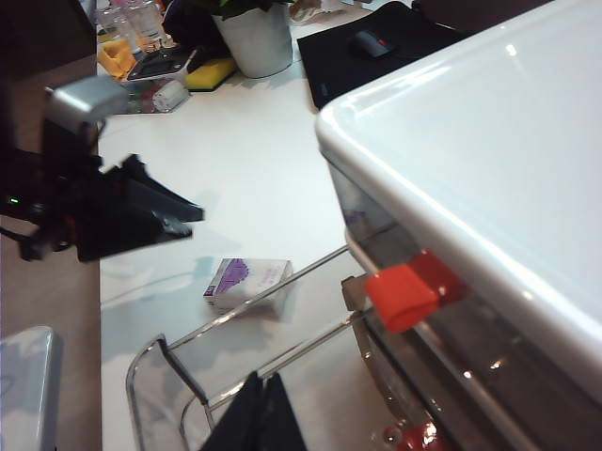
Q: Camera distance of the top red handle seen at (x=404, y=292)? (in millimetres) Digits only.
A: 116
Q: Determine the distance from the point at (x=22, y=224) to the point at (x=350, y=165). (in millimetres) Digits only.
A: 309
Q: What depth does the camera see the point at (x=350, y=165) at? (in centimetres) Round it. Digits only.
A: 13
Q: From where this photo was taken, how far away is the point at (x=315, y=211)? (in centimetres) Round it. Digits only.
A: 51
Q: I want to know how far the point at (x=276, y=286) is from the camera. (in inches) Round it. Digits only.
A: 15
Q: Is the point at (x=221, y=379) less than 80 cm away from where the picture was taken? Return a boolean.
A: True
